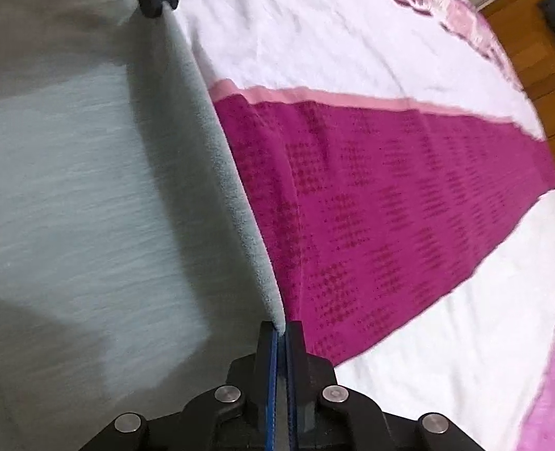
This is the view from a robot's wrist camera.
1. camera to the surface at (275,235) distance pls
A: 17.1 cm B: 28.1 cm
A
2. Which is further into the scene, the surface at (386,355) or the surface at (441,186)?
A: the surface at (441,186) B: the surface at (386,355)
A
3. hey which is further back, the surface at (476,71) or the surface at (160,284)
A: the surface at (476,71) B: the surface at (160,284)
A
